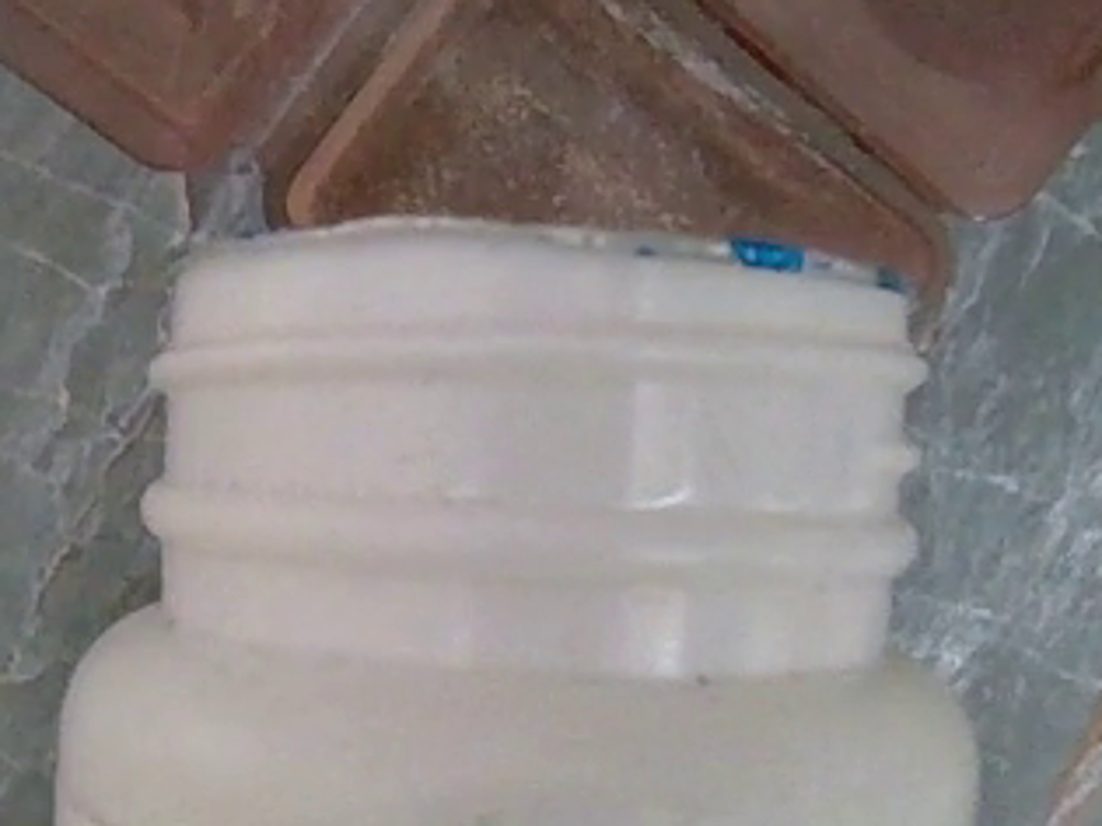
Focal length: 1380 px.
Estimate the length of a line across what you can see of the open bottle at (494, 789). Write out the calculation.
Real size ≈ 4.3 cm
Edges: (59, 780), (975, 799)
Apparent size = √((975 − 59)² + (799 − 780)²) = 916 px
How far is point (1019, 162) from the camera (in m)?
0.086
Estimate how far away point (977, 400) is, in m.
0.111
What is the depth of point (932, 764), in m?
0.062
